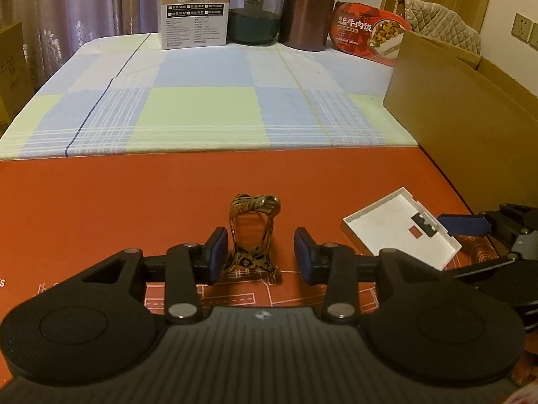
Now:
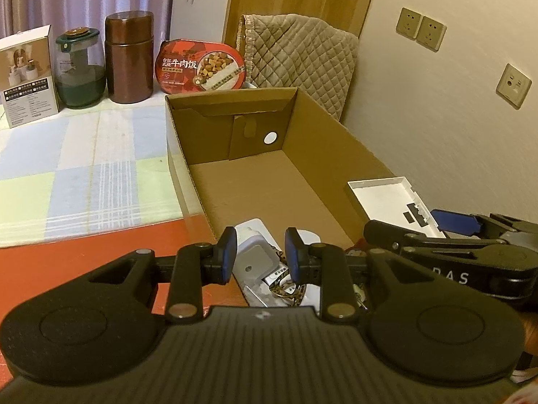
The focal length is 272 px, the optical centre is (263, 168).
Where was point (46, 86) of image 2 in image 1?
[220, 12]
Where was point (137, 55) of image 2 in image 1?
[322, 5]
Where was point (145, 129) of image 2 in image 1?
[339, 72]
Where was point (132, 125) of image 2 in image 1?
[322, 66]
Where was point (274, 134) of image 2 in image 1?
hidden
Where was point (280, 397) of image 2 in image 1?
on the gripper
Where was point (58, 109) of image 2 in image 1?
[226, 41]
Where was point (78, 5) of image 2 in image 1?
out of view
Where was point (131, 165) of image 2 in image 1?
[346, 96]
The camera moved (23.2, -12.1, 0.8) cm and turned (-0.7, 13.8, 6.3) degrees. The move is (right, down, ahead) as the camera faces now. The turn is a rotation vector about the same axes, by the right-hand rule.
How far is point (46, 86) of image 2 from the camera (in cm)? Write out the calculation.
In image 1: (220, 12)
Lens distortion: too large to triangulate
Estimated depth ≈ 41.3 cm
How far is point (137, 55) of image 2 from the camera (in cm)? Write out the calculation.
In image 1: (322, 5)
Lens distortion: too large to triangulate
Estimated depth ≈ 49.3 cm
